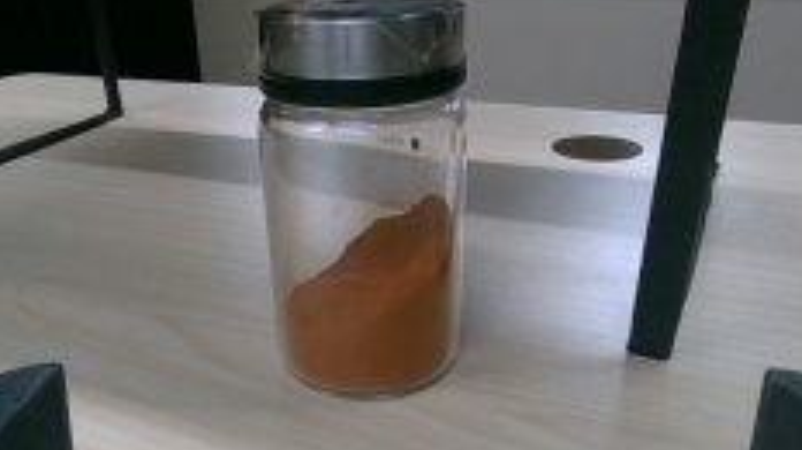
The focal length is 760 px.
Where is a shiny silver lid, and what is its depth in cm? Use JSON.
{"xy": [357, 36], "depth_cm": 19.4}
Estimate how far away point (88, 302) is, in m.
0.325
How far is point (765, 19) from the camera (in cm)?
130.8
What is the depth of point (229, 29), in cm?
184.0
